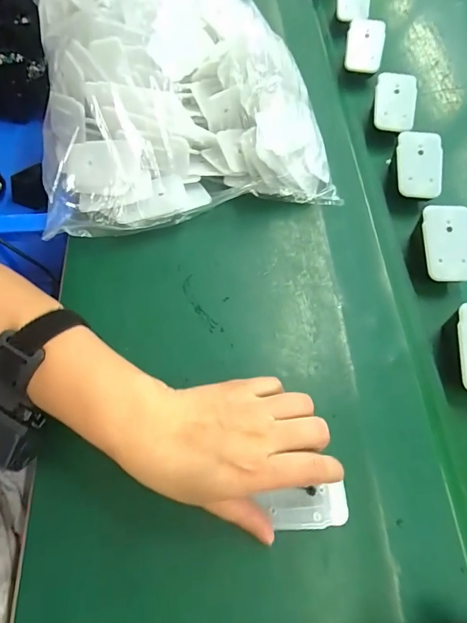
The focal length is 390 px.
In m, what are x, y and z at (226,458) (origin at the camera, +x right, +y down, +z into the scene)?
(-0.005, 0.087, 0.238)

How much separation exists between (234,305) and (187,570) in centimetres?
20.2

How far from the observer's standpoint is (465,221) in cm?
34.9

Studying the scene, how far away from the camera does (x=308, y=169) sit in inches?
14.52

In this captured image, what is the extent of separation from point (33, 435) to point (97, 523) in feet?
0.279

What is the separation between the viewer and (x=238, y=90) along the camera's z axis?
350 millimetres

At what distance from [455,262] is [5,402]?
372mm

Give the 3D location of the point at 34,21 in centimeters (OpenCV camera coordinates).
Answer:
(-29.2, -42.5, 54.2)

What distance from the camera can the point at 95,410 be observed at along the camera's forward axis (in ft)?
0.779

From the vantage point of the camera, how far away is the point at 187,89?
37.7cm

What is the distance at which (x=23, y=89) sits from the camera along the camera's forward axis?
1.734 ft

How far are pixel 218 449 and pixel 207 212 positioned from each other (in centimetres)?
22.4

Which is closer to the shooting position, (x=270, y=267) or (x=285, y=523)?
(x=285, y=523)

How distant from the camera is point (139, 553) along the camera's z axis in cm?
29.5

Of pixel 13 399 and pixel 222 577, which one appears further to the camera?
pixel 222 577

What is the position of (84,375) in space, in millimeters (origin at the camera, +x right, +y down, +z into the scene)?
(-95, 40, 249)

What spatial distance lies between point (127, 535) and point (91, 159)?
1.021 ft

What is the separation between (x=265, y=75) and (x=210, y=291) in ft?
0.634

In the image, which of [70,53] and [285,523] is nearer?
[285,523]

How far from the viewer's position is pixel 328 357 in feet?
1.082

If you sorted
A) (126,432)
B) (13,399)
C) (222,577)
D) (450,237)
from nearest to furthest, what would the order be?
1. (126,432)
2. (13,399)
3. (222,577)
4. (450,237)

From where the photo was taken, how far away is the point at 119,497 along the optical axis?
0.297 m

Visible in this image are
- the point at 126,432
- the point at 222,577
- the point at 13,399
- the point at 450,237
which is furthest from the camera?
the point at 450,237
